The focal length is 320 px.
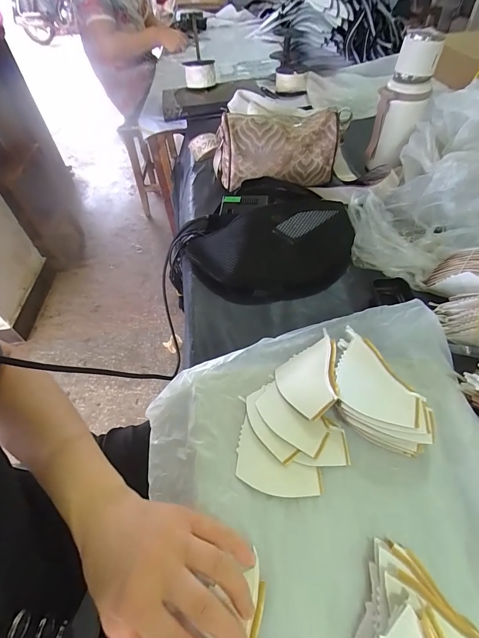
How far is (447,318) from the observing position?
420mm

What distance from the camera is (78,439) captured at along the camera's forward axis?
29.7cm

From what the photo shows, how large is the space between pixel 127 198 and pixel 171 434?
6.659 ft

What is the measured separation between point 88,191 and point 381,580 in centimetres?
242.5

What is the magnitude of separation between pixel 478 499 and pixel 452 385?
0.372 ft

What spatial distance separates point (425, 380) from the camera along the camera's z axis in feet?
1.16

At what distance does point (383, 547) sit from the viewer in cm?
25.7

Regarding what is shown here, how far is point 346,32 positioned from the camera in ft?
3.65

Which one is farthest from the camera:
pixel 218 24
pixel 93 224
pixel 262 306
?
pixel 93 224

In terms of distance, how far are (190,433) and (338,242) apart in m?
0.38

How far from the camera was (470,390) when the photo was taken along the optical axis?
1.149 ft

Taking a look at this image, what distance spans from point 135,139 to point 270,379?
1670 mm

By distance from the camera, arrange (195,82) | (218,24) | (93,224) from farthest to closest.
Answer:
(93,224) > (218,24) > (195,82)

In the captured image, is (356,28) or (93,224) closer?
(356,28)

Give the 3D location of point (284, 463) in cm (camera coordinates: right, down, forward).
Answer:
(4.2, 13.5, 30.0)

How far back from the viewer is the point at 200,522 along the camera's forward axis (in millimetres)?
255

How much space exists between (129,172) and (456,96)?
2078 millimetres

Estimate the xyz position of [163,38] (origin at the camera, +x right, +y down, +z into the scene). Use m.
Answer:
(-0.323, -1.196, 1.373)

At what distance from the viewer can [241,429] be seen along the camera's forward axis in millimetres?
323

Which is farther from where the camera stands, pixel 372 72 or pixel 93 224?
pixel 93 224

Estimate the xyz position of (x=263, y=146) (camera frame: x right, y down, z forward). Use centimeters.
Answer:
(4.5, -31.8, 59.4)

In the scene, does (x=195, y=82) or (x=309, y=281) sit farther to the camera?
(x=195, y=82)

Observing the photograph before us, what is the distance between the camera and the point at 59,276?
155.0 cm
